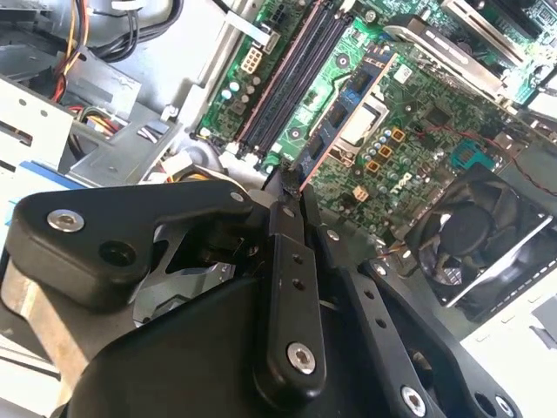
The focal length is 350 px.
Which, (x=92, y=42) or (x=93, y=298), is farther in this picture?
(x=92, y=42)

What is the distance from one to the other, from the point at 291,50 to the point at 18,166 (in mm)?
210

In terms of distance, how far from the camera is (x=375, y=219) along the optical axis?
37.6 centimetres

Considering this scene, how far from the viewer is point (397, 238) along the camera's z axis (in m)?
0.354

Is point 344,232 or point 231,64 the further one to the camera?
point 344,232

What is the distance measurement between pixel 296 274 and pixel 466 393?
0.150 ft

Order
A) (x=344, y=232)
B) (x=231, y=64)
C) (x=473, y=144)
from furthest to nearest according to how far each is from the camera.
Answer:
(x=344, y=232)
(x=473, y=144)
(x=231, y=64)

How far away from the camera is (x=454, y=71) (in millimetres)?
234

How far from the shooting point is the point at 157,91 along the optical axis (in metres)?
0.323

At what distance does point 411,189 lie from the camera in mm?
358

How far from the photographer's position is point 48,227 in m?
0.066

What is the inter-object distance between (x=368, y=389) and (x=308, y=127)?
0.919 ft

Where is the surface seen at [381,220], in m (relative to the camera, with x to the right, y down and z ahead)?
(0.114, 0.013, 0.376)

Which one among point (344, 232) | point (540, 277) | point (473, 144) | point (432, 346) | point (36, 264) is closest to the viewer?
point (36, 264)

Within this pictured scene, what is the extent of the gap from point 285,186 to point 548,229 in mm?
190

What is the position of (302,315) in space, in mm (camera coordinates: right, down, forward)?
(5, 23, 73)

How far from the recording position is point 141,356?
0.056 metres

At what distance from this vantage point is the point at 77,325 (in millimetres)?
63

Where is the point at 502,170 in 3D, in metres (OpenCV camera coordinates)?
(0.196, -0.033, 0.297)

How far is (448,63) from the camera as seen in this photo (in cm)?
23.2

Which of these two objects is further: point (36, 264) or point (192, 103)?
point (192, 103)

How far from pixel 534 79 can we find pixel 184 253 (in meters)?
0.352

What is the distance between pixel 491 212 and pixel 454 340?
19.8cm
